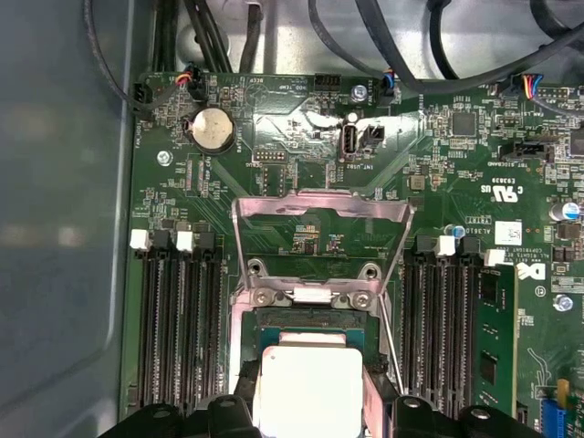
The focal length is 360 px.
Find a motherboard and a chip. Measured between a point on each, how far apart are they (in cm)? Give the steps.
Motherboard: pixel (484, 265), depth: about 16.3 cm
Chip: pixel (463, 120), depth: about 17.7 cm
Offset in the image plane: about 6.9 cm
Depth offset = 17.7 - 16.3 = 1.4 cm
Straight-line distance = sqrt(offset in the image plane^2 + depth offset^2) = sqrt(6.9^2 + 1.4^2) = 7.0 cm
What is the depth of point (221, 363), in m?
0.17
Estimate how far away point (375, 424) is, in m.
0.12
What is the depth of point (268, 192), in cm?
17.7
